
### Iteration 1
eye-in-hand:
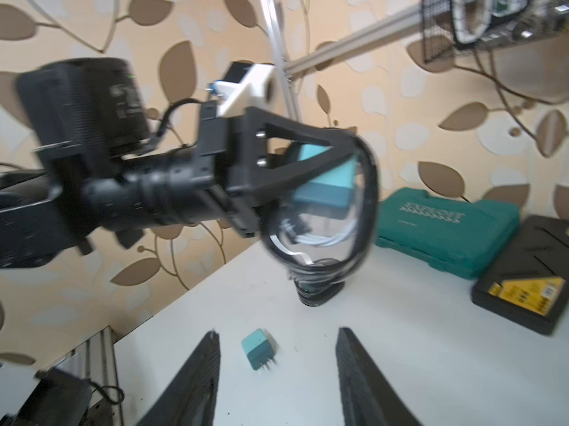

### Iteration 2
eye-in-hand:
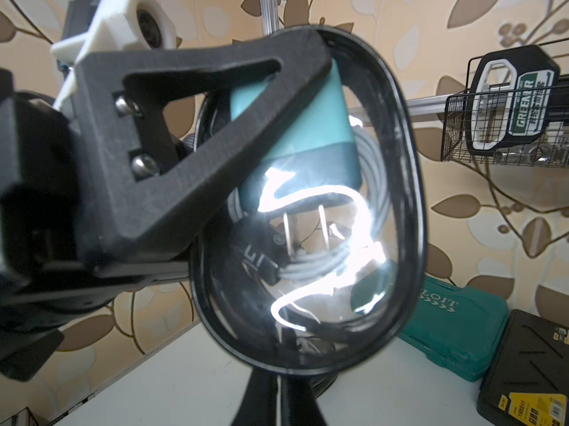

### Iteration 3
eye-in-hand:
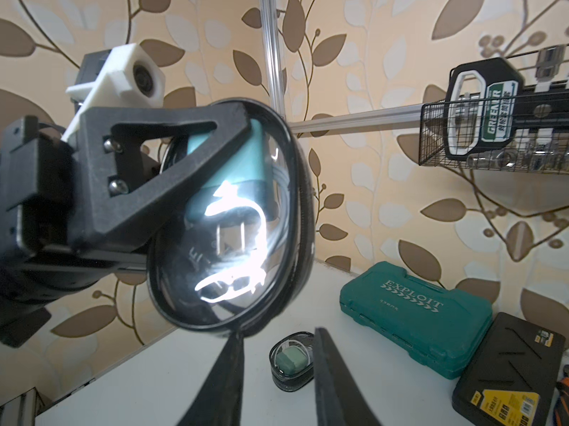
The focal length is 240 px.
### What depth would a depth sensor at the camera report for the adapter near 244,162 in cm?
about 11.3 cm

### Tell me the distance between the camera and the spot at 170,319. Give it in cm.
about 10.3 cm

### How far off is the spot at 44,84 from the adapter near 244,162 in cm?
about 54.7 cm

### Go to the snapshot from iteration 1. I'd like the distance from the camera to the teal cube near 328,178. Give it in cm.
about 16.7 cm

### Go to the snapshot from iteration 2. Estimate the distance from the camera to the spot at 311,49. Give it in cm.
about 7.3 cm

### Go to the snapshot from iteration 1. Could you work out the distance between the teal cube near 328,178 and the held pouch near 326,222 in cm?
about 2.8 cm

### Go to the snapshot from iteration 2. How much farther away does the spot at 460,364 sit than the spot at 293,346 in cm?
about 33.1 cm

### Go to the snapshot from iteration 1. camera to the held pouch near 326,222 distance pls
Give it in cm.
about 16.3 cm

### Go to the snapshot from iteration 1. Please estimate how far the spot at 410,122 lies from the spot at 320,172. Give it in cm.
about 51.9 cm

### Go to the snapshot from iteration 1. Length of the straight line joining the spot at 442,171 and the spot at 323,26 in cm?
about 45.1 cm

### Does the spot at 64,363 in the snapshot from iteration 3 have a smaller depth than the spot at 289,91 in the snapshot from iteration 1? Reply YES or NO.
YES

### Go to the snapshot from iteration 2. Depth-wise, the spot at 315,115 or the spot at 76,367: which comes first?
the spot at 315,115

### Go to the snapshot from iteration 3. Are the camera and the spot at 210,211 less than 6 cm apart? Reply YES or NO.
NO

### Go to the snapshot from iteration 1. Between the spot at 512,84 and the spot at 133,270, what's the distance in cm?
about 87.7 cm

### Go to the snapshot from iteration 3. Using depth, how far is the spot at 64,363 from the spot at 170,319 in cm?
about 63.6 cm

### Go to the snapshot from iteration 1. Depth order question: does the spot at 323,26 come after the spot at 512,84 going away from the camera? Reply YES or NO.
YES

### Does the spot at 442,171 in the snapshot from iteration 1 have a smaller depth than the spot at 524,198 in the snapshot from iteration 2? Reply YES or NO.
NO

